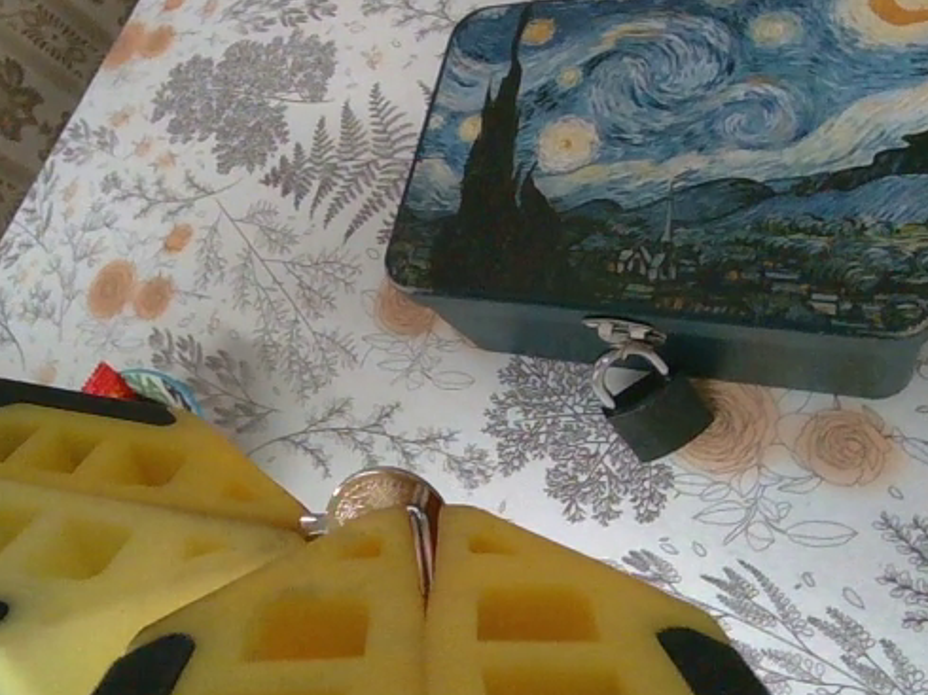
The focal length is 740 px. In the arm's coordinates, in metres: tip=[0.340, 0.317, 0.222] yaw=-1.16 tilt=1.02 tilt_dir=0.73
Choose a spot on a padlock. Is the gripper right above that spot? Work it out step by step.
Padlock: pixel (650, 406)
Going straight down, the gripper lands at: (689, 625)
Error right in the image ≈ 0.004 m
Error up in the image ≈ 0.068 m
Image right, in the arm's axes = (cos(yaw), sin(yaw)) = (cos(-1.16), sin(-1.16)) = (0.399, -0.917)
Image up, in the arm's axes = (-sin(yaw), cos(yaw)) = (0.917, 0.399)
Move = error right × image right + error up × image up = 0.004 × (0.399, -0.917) + 0.068 × (0.917, 0.399) = (0.064, 0.023) m
Goal = tip + move = (0.340, 0.317) + (0.064, 0.023) = (0.404, 0.340) m
Distance to move = √(0.064² + 0.023²) = 0.068 m
Lined up (within 0.02 m)? 0.068 ≥ 0.02, so no
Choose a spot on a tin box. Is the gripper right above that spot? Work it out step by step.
Tin box: pixel (694, 139)
Going straight down, the gripper lands at: (689, 625)
Error right in the image ≈ 0.041 m
Error up in the image ≈ 0.138 m
Image right, in the arm's axes = (cos(yaw), sin(yaw)) = (cos(-1.16), sin(-1.16)) = (0.399, -0.917)
Image up, in the arm's axes = (-sin(yaw), cos(yaw)) = (0.917, 0.399)
Move = error right × image right + error up × image up = 0.041 × (0.399, -0.917) + 0.138 × (0.917, 0.399) = (0.143, 0.017) m
Goal = tip + move = (0.340, 0.317) + (0.143, 0.017) = (0.483, 0.334) m
Distance to move = √(0.143² + 0.017²) = 0.144 m
Lined up (within 0.02 m)? 0.144 ≥ 0.02, so no
